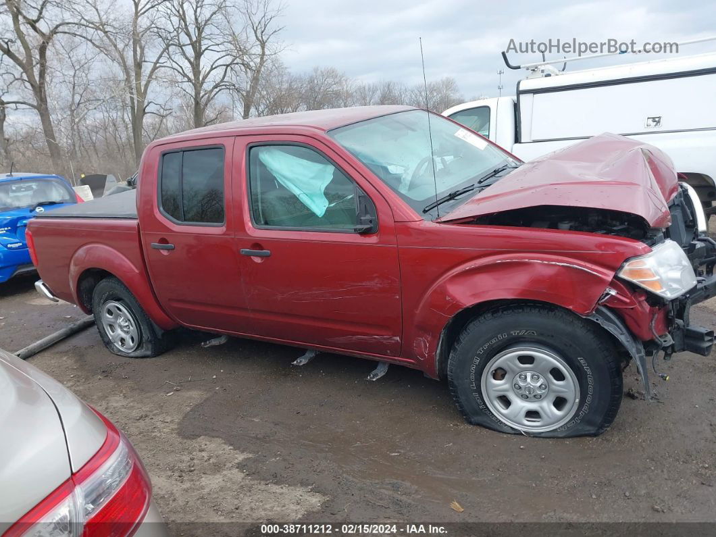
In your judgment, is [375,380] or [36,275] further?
[36,275]

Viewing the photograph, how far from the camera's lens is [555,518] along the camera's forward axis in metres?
2.47

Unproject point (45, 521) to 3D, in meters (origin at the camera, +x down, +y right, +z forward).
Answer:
(0.65, -0.80, 1.42)

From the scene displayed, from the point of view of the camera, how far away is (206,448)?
133 inches

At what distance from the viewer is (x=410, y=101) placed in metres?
6.53

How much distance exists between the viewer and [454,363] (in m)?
3.12

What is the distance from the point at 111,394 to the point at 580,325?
3.49m

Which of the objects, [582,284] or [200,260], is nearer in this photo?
[582,284]

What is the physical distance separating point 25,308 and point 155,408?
4272 millimetres

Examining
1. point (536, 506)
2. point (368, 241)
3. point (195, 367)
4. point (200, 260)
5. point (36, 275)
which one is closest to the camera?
point (536, 506)

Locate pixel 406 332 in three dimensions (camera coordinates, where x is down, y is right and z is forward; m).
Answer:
(0.38, 0.29, 3.25)

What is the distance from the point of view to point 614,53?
7211 millimetres

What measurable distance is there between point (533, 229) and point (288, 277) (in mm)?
1555

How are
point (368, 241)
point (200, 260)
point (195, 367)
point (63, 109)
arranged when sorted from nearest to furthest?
point (368, 241), point (200, 260), point (195, 367), point (63, 109)

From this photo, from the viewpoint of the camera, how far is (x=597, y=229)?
2.91 meters

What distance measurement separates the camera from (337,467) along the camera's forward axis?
304 centimetres

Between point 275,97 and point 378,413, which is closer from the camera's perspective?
point 378,413

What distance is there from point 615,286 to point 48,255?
188 inches

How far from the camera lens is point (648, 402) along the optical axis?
326 cm

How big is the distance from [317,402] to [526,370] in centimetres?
150

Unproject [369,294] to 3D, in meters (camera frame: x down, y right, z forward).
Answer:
(0.16, 0.07, 3.28)

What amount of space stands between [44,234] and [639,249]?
484 cm

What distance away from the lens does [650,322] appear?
2682 millimetres
